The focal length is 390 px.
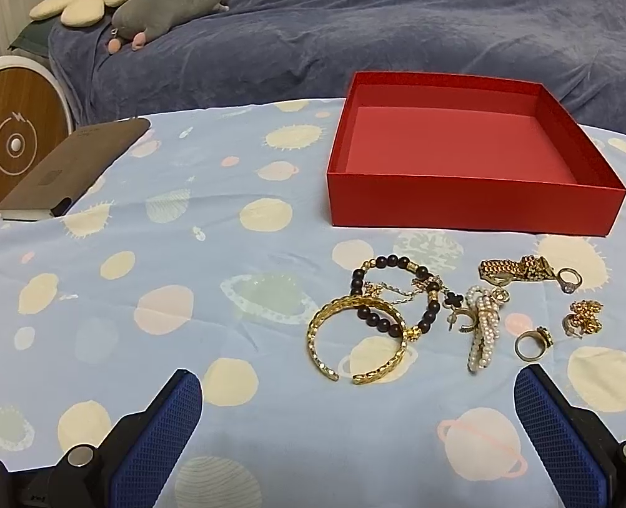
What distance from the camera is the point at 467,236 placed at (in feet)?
0.928

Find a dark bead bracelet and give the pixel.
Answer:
[396,293]

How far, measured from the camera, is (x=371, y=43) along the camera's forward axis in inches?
31.13

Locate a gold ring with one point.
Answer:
[531,344]

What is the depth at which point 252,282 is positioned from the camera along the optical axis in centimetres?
27.3

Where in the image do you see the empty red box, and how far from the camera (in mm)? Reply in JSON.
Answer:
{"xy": [474, 205], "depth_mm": 270}

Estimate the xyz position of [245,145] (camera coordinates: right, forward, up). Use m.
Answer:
(-0.077, 0.421, 0.122)

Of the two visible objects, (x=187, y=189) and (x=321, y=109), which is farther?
(x=321, y=109)

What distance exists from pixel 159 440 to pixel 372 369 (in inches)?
5.93

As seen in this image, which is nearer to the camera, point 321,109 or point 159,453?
point 159,453

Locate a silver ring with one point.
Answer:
(569, 279)

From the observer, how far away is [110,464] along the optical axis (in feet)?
0.217

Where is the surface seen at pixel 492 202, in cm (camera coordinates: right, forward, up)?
(13.2, 26.4, 3.9)

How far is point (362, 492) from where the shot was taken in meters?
0.163

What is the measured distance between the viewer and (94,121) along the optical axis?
1.027 metres

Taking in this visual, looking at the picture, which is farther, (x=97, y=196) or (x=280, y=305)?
(x=97, y=196)

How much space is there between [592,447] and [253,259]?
25.5 cm

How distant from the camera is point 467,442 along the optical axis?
0.567 ft

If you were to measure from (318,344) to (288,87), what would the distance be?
0.801m

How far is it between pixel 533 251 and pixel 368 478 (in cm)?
20.6

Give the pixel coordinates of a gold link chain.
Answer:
[515,271]

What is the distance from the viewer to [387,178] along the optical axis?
10.57 inches
